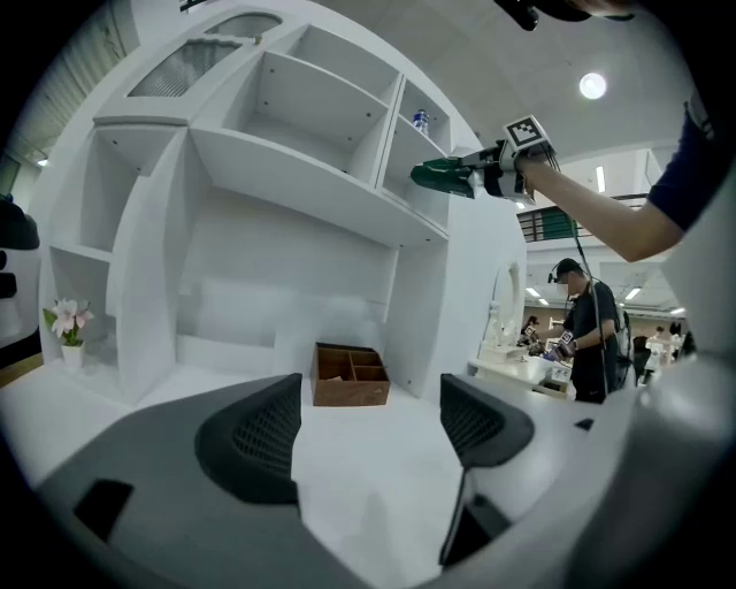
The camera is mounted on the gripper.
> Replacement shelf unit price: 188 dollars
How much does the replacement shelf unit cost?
188 dollars
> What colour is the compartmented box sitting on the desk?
The compartmented box is brown.
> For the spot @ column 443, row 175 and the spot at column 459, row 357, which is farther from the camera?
the spot at column 459, row 357
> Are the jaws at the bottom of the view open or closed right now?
They are open.
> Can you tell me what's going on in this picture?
A fisheye view past two dark gripper jaws shows a white desk with shelves, a divided box and a potted flower, while an arm with a handheld device reaches in from the right and people work in the background.
